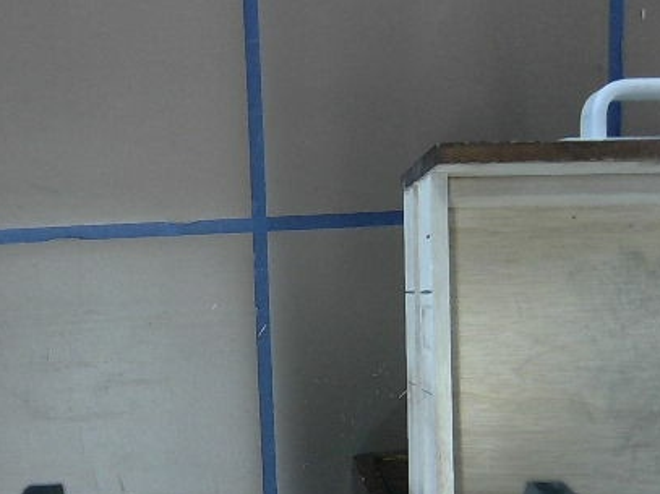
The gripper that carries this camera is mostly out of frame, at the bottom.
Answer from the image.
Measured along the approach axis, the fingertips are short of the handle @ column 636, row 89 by 23.3 cm.
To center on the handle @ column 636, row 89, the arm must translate right.
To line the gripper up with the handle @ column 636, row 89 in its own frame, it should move 17.4 cm right and 9.9 cm up.
